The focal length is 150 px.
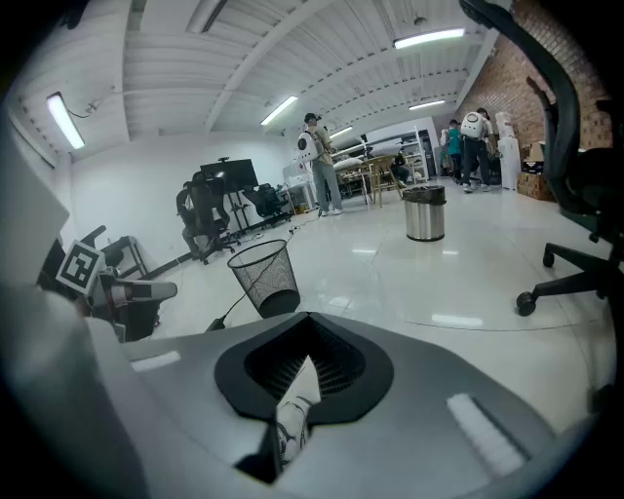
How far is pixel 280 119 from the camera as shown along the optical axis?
3646mm

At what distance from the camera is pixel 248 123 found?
10.915ft

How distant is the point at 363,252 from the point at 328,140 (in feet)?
6.737

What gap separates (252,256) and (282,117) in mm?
4958

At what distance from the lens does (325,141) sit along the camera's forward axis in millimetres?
2023

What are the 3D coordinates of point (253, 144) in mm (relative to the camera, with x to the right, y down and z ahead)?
(-1731, -3041, 3772)

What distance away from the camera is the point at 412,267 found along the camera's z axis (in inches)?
23.33

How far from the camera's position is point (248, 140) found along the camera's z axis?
3618mm

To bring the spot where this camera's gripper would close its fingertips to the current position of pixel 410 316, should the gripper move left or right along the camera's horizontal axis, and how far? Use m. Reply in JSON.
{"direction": "right", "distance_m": 0.316}

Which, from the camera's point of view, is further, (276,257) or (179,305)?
(179,305)

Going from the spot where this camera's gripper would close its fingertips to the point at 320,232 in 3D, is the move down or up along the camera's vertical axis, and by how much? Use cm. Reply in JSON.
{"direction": "up", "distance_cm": 19.3}

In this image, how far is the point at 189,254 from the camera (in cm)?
261.6

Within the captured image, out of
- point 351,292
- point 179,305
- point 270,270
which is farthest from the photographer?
point 179,305

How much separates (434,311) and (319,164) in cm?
231.9

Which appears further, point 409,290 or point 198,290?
point 198,290

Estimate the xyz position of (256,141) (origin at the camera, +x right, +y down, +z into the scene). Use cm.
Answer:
(-167.8, -319.6, 383.8)

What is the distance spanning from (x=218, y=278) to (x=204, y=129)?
4090mm

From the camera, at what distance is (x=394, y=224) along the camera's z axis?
46.22 inches

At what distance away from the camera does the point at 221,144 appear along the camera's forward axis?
120.72 inches

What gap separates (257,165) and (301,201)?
1.715 meters

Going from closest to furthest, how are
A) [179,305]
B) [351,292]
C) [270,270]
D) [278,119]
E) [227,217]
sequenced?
[270,270], [351,292], [179,305], [227,217], [278,119]

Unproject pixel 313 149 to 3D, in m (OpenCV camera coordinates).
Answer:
(0.031, -1.405, 1.935)

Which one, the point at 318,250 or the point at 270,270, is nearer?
the point at 270,270

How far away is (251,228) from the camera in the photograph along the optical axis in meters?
3.519

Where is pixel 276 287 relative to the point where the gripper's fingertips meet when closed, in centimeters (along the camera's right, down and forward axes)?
(-11.3, 9.5, 38.2)

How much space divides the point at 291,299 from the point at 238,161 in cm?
372.5

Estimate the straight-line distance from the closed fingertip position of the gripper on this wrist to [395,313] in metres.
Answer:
0.445
